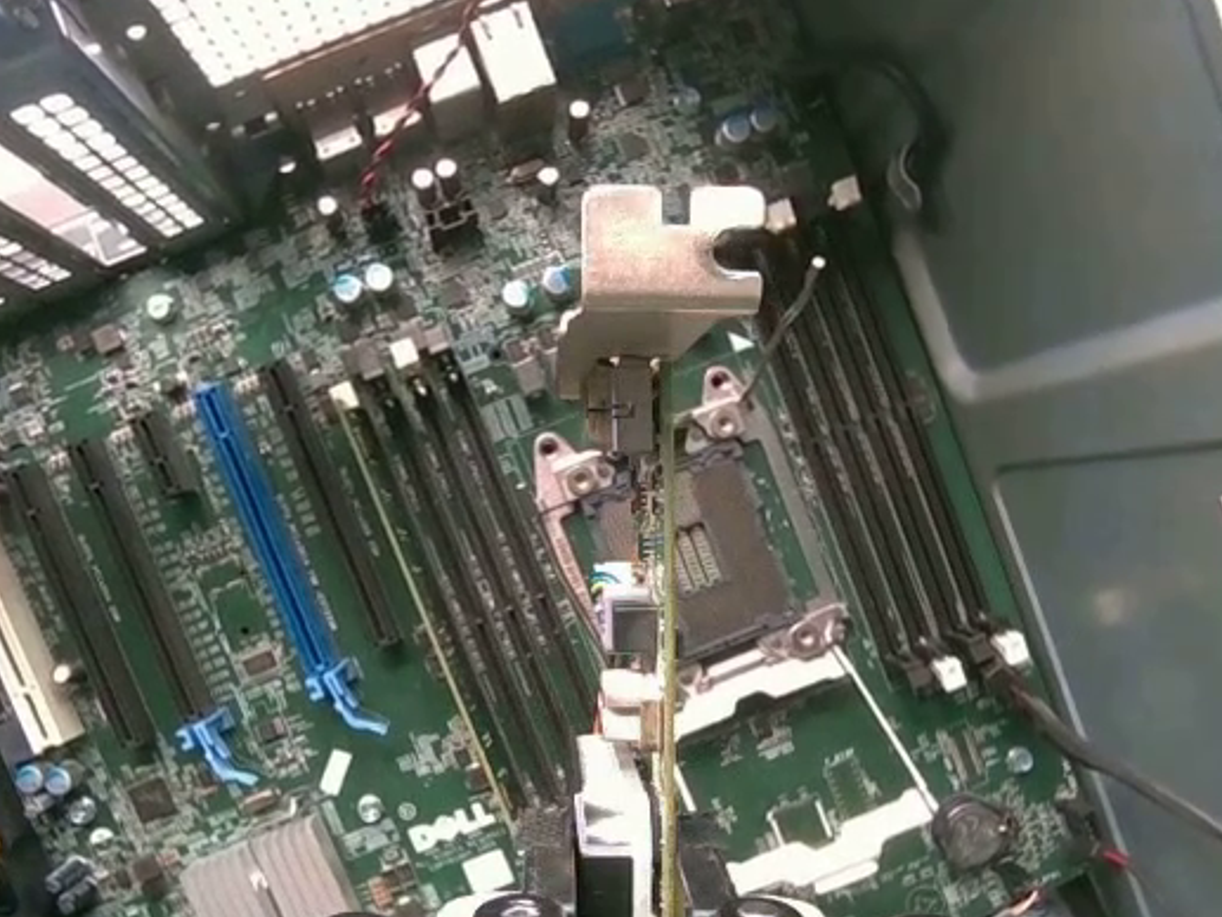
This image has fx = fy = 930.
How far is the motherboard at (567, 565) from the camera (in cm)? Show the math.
Actual size ≈ 30.5 cm
Endpoints: (22, 797), (942, 406)
Size in the image = √((942 - 22)² + (797 - 406)²) = 1000 px
Distance = focal length · actual size / size in the image = 930 · 30.5 / 1000 = 28.4 cm
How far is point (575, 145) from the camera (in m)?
0.28
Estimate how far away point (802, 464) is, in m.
0.29
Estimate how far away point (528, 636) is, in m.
0.28
